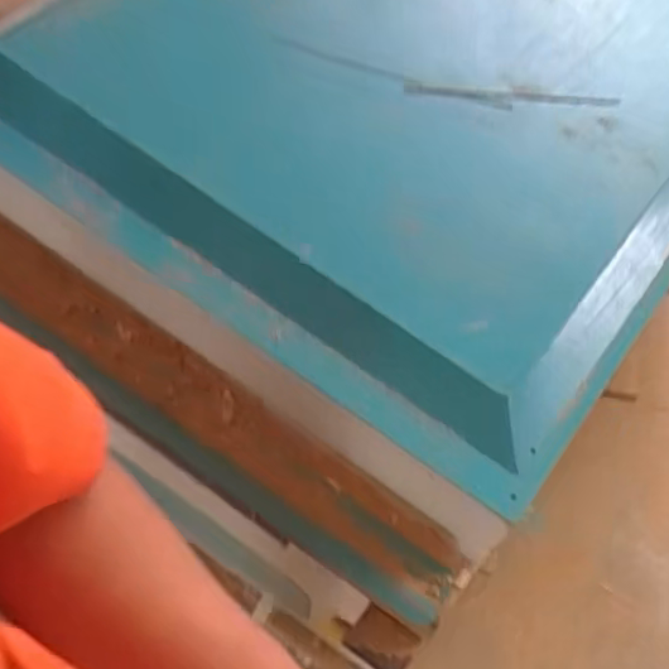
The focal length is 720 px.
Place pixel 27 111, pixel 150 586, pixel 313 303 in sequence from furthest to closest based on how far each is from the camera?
pixel 27 111
pixel 313 303
pixel 150 586

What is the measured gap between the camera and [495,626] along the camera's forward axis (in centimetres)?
129.7

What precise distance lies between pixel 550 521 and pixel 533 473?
819 mm

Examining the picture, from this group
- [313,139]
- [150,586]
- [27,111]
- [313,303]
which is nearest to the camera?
[150,586]

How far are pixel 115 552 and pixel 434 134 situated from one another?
0.675 metres

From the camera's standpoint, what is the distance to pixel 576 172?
84.6 centimetres

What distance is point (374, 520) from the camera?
74.4 cm

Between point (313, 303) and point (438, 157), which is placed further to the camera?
point (438, 157)

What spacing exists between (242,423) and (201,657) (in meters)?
0.487

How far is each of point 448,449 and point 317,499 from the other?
0.174 m

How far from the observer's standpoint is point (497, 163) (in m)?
0.868

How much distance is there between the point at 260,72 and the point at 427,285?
1.383 feet

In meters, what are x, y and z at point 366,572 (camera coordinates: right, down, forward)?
(0.036, 0.245, 0.712)

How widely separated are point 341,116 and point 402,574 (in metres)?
0.565

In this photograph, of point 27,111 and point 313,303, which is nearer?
point 313,303

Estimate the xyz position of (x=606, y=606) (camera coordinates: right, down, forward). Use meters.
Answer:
(0.540, 0.542, 1.302)

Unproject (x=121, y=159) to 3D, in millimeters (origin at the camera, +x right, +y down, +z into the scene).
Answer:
(-206, -169, 815)

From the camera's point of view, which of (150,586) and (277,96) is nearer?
(150,586)

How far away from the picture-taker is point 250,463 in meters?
0.794

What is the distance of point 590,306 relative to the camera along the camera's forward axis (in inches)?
28.87

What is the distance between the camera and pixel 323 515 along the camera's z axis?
2.501 ft

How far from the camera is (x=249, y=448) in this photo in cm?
79.6

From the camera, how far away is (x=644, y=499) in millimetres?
1439
